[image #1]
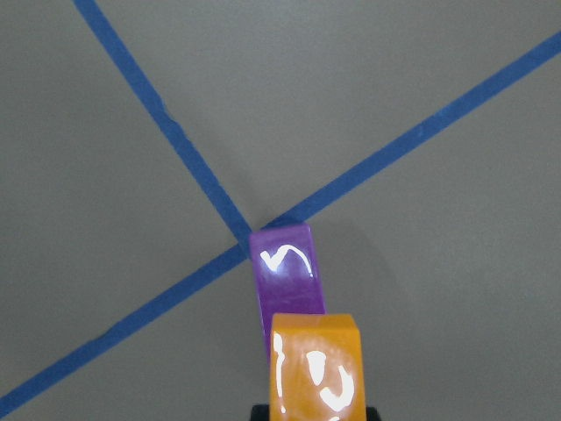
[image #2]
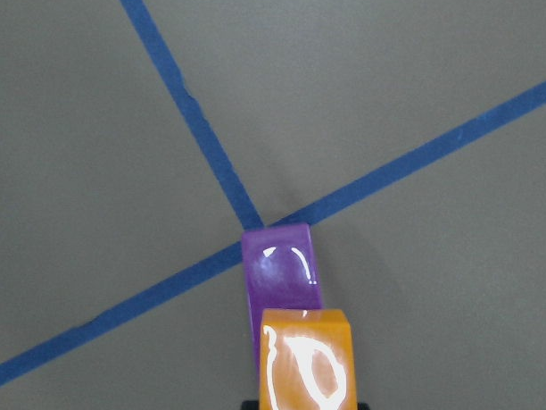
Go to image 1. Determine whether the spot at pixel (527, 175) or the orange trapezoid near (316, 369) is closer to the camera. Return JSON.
{"result": "orange trapezoid near (316, 369)"}
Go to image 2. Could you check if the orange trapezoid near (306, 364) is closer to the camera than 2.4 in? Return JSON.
{"result": false}
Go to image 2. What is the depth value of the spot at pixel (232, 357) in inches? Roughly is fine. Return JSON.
{"result_in": 8}
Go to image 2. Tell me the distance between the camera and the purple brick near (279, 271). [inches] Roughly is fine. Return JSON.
{"result_in": 7}
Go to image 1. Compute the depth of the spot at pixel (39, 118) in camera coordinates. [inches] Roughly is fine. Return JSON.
{"result_in": 9}
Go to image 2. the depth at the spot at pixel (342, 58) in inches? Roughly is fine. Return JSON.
{"result_in": 8}
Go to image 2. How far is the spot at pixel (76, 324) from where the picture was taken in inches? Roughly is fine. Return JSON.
{"result_in": 8}
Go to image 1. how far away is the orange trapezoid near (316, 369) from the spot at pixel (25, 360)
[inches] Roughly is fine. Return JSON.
{"result_in": 7}
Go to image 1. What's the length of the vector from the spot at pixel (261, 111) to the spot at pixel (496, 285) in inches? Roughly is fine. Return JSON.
{"result_in": 6}
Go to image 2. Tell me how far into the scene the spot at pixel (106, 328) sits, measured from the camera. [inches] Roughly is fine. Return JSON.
{"result_in": 8}
